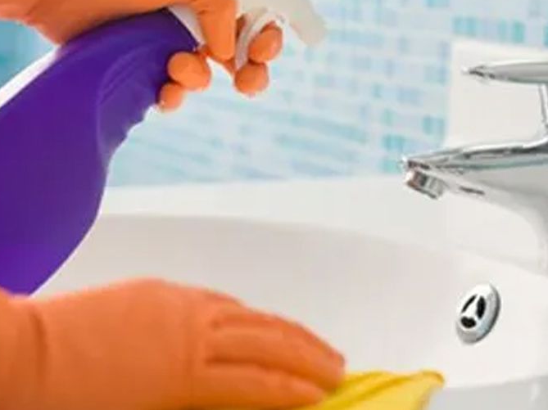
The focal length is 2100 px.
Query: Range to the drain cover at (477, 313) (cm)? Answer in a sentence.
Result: Seen from the camera, the drain cover at (477, 313) lies at a depth of 114 cm.
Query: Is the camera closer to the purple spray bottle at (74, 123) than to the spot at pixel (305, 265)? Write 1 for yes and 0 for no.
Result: 1
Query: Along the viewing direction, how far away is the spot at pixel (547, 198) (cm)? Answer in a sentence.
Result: Relative to the camera, the spot at pixel (547, 198) sits at a depth of 110 cm.
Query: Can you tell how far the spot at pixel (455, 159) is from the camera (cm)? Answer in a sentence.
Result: The spot at pixel (455, 159) appears at a camera distance of 108 cm.
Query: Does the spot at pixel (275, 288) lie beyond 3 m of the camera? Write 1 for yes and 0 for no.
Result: 0
